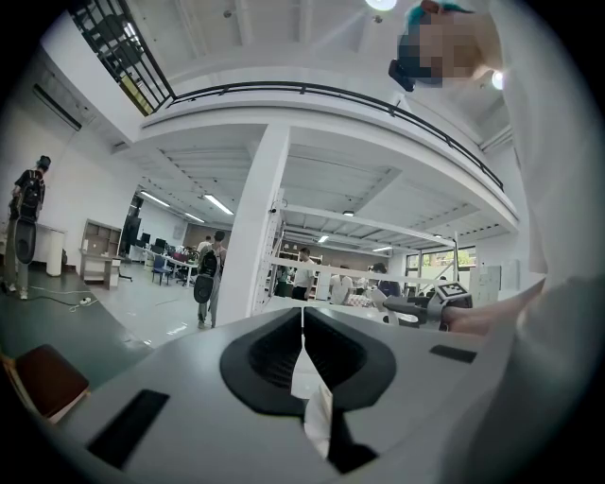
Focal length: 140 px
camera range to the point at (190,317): 2.17m.
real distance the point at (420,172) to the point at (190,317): 4.29m.
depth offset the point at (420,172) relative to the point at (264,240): 0.26m.
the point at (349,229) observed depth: 1.39m.
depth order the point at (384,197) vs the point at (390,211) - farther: The point at (390,211).
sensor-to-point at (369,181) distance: 2.11m.
